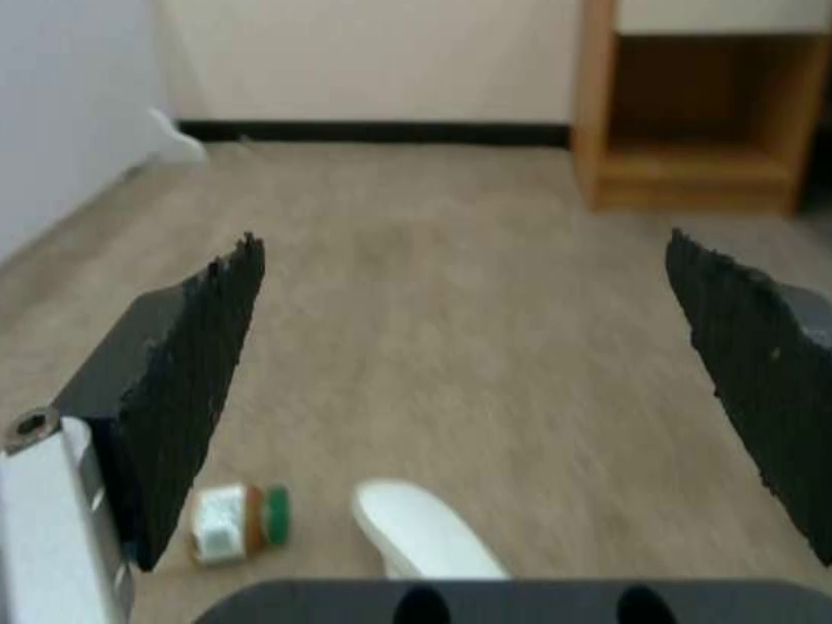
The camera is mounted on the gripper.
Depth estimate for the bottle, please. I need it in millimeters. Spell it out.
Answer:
four hundred ninety-one millimetres
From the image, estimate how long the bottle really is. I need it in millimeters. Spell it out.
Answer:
ninety-four millimetres
